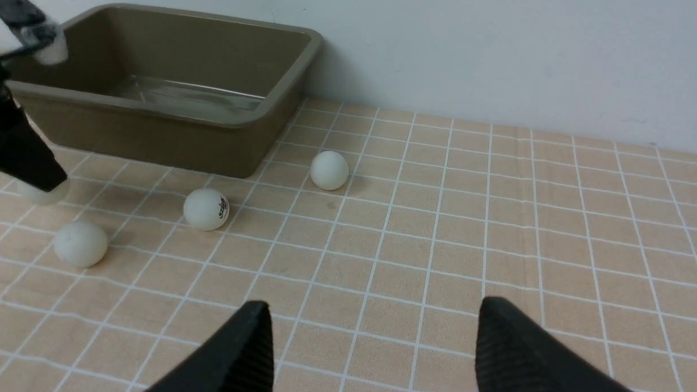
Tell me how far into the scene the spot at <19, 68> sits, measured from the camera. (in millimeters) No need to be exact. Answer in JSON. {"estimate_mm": 558}
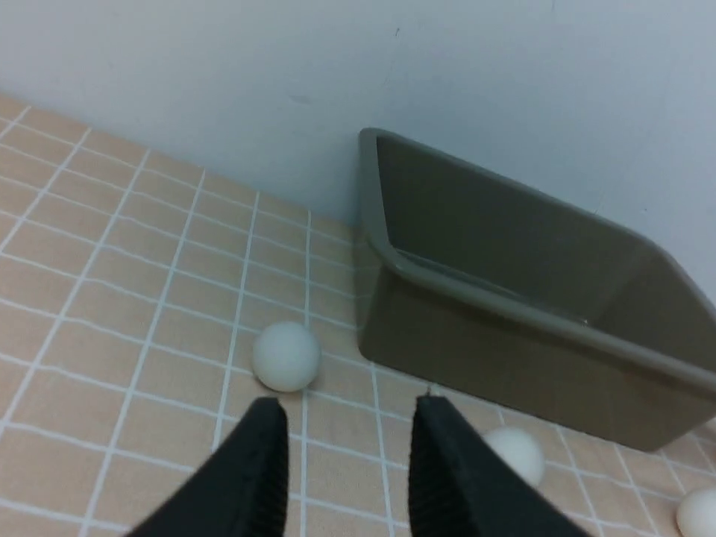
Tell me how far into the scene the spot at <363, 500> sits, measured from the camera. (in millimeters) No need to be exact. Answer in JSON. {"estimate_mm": 356}
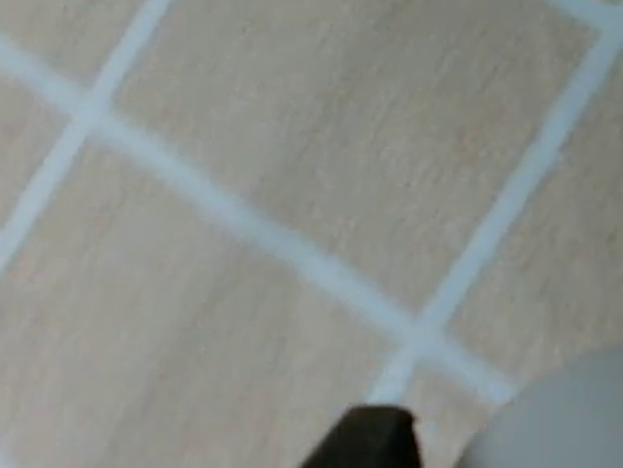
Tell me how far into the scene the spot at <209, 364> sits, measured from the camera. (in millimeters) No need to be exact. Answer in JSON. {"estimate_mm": 164}
